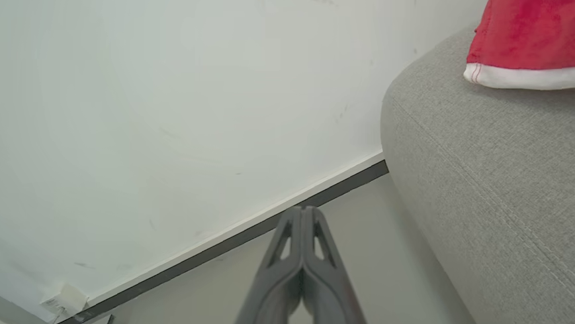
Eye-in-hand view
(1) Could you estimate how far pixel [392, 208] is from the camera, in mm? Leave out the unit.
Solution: 725
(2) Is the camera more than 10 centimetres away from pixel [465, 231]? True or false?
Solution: true
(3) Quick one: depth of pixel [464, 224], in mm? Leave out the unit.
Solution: 262
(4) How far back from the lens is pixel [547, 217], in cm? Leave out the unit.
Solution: 19.4
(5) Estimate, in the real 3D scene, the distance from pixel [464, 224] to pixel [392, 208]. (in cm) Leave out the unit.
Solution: 47.5
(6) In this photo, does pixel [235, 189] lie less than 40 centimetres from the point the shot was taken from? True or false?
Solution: false
